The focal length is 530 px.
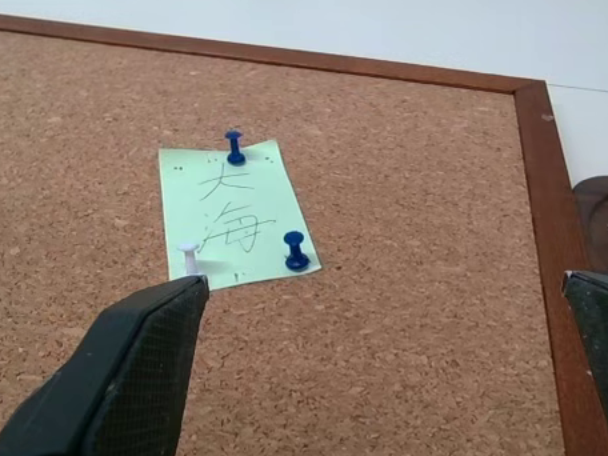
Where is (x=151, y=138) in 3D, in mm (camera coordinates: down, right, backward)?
(-39, -67, -235)

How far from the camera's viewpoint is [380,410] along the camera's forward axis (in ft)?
0.46

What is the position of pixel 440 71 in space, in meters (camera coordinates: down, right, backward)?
(-0.087, 0.076, -0.290)

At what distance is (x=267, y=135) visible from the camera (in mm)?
238

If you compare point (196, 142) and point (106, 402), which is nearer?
point (106, 402)

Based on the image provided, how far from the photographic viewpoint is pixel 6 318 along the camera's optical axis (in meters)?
0.16

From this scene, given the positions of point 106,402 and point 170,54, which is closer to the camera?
point 106,402

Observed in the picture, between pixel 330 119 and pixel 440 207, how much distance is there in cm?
7.6

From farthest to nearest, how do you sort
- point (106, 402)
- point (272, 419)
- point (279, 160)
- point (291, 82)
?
point (291, 82) > point (279, 160) > point (272, 419) > point (106, 402)

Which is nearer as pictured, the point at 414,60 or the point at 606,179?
the point at 606,179

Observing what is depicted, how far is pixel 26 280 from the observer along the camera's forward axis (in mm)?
172

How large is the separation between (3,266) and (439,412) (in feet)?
0.48

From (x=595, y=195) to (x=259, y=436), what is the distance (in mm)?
176

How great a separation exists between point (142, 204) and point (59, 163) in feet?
0.15

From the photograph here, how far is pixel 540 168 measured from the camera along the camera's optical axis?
0.22m

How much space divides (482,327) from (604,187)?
112mm

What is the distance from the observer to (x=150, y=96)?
262 mm

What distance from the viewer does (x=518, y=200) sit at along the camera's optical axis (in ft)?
0.68

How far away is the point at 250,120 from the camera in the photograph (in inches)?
9.75

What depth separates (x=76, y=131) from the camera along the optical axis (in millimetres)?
237

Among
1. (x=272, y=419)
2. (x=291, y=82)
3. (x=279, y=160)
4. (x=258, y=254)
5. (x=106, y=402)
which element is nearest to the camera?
(x=106, y=402)

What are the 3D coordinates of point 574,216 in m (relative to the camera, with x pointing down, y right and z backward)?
(-0.005, 0.106, -0.200)

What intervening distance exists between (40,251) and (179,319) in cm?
11.9
